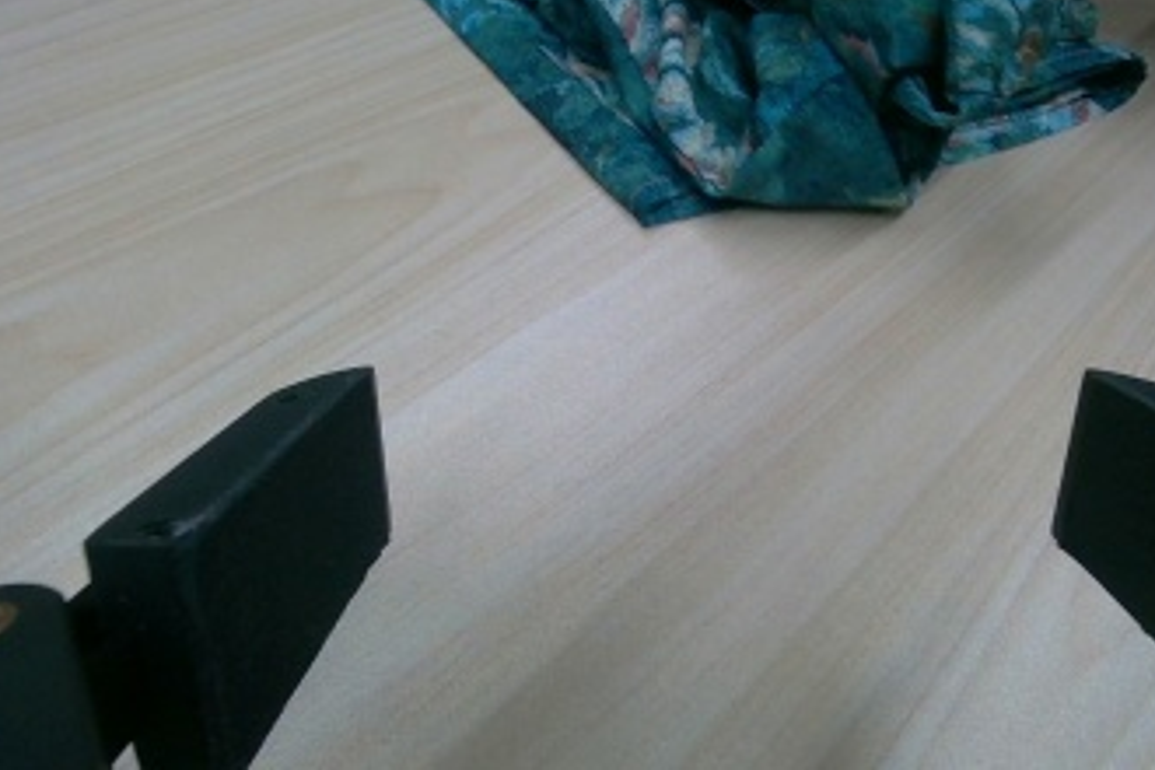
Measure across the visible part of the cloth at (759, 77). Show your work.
Actual size ≈ 19.6 cm
Endpoints: (502, 77), (1139, 77)
Size in the image = 1139 - 502 = 637 px
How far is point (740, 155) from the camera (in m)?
0.19
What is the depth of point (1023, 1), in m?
0.17
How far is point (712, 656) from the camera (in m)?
0.13
